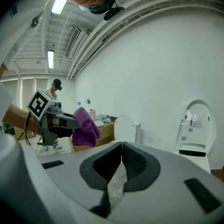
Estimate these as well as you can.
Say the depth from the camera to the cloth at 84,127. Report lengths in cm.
18.4
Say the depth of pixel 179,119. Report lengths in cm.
51.6
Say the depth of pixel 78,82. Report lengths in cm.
300.6
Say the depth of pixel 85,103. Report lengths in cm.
242.8
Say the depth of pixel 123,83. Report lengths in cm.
106.7
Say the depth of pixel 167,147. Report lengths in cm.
61.8
